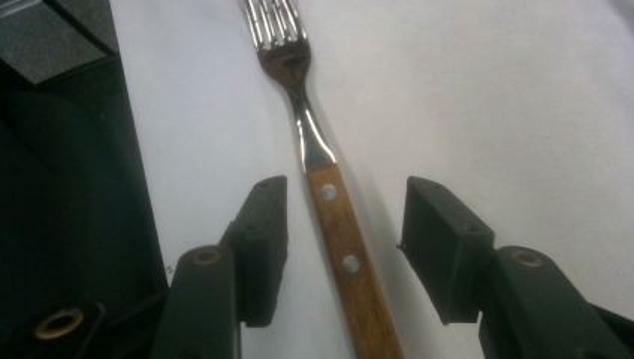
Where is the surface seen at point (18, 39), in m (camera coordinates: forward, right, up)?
(1.052, -0.967, 0.454)

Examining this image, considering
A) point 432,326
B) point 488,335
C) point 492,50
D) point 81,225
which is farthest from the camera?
point 81,225

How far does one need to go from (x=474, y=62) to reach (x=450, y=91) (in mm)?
18

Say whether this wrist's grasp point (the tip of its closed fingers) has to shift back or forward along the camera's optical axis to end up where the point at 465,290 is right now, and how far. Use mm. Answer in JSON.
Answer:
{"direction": "back", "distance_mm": 42}

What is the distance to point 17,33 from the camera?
105.7 centimetres

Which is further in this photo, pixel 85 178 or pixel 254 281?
pixel 85 178

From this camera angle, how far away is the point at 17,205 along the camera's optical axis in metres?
0.157

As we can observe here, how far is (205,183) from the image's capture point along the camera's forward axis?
0.452 ft

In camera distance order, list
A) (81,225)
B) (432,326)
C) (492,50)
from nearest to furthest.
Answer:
(432,326)
(492,50)
(81,225)

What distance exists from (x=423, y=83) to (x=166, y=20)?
12.7 cm

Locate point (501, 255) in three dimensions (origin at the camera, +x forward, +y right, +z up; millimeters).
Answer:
(67, 38, -16)

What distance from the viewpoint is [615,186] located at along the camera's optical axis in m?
0.123

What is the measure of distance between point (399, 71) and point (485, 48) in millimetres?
38

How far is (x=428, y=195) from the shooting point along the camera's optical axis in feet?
0.277

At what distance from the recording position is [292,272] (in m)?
0.126

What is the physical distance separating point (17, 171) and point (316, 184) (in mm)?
160

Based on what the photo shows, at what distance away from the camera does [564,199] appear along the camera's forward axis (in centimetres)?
12.4

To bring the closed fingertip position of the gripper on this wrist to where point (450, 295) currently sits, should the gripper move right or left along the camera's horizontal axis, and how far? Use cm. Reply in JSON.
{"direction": "right", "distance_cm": 2.1}

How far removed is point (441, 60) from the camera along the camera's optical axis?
0.141 metres

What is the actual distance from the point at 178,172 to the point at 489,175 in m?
0.129

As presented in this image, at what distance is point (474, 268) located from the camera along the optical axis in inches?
2.71

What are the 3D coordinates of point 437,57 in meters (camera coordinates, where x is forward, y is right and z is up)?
(0.142, 0.053, 0.053)

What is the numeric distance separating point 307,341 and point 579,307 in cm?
9.1

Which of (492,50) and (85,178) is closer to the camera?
(492,50)

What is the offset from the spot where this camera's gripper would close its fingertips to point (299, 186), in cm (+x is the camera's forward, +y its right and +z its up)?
(2.1, -1.6, 0.4)

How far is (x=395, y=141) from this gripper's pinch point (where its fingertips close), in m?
0.040

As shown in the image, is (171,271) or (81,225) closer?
(171,271)
